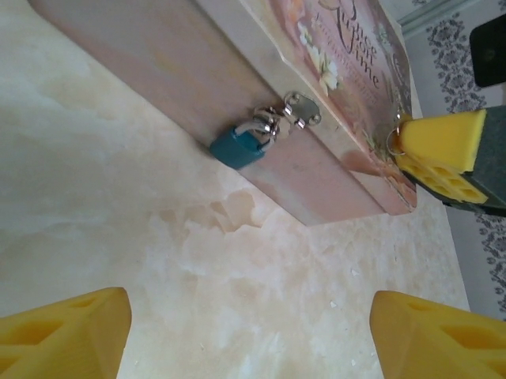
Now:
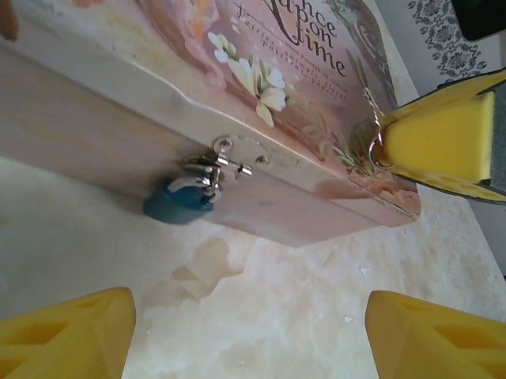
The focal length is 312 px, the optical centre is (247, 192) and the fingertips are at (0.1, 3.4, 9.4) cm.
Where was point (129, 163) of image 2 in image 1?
[212, 102]
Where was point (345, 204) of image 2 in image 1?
[360, 179]
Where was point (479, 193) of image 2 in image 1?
[463, 193]
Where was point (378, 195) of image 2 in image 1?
[387, 177]
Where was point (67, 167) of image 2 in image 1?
[163, 97]
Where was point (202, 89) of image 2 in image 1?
[292, 55]
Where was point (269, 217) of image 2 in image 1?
[296, 184]
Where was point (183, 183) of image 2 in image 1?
[249, 126]
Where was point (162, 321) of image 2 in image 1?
[196, 234]
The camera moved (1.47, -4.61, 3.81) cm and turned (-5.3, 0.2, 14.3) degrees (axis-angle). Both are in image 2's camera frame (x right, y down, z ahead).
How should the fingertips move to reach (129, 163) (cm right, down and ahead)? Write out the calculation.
Same point in image 1: (212, 102)
Lens distortion: small
With the camera's turn undone = (212, 102) rotated by (5.3, -0.2, -14.3) degrees = (184, 82)
Disparity in y = 82 − 163 = -81 px
Pixels from centre = 82 − 192 = -110 px
Depth = (focal length × move down − pixels from centre × move ahead) / disparity = (312 × (-4.61) − (-110) × 3.81) / (-81) = (-1438.32 − (-419.1)) / (-81) = -1019.22 / (-81) = 12.6 cm
Right of the camera = (x − centre x) × depth / focal length = (129 − 247) × 12.6 / 312 = -4.8 cm
Down from the camera = (y − centre y) × depth / focal length = (163 − 192) × 12.6 / 312 = -1.2 cm
Offset = (right, down, depth) − fingertips = (-4.8, -1.2, 12.6) − (0.1, 3.4, 9.4) = (-4.9, -4.6, 3.2) cm
Would the fingertips close on that exact spot? no
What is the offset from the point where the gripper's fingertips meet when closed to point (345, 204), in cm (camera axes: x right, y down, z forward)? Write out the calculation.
Same point in image 1: (360, 179)
Lens distortion: small
With the camera's turn undone = (360, 179) rotated by (5.3, -0.2, -14.3) degrees = (350, 122)
Disparity in y = 122 − 204 = -82 px
Pixels from centre = 122 − 192 = -70 px
Depth = (focal length × move down − pixels from centre × move ahead) / disparity = (312 × (-4.61) − (-70) × 3.81) / (-82) = (-1438.32 − (-266.7)) / (-82) = -1171.62 / (-82) = 14.3 cm
Right of the camera = (x − centre x) × depth / focal length = (345 − 247) × 14.3 / 312 = 4.5 cm
Down from the camera = (y − centre y) × depth / focal length = (204 − 192) × 14.3 / 312 = 0.6 cm
Offset = (right, down, depth) − fingertips = (4.5, 0.6, 14.3) − (0.1, 3.4, 9.4) = (4.4, -2.8, 4.9) cm
Would the fingertips close on that exact spot? no
